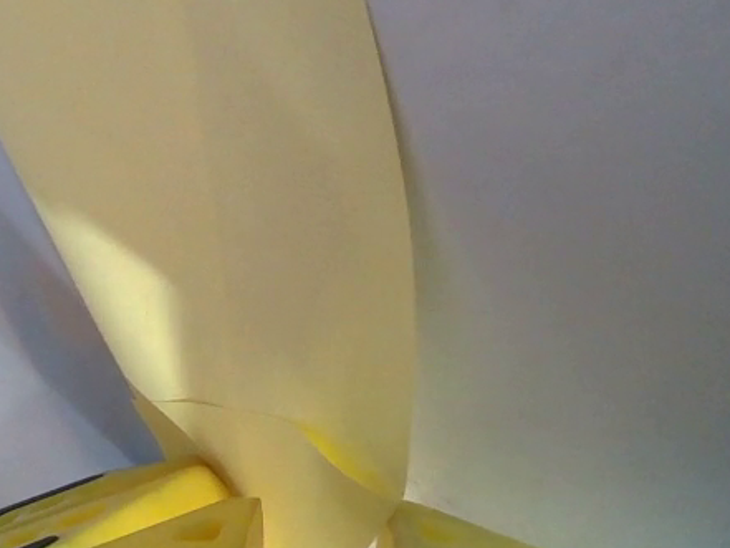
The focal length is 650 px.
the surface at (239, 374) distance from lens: 4.6 in
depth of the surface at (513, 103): 2.5 in
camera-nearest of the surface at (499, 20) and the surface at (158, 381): the surface at (499, 20)
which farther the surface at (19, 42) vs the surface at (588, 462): the surface at (19, 42)
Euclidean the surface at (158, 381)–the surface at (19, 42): 2.9 in
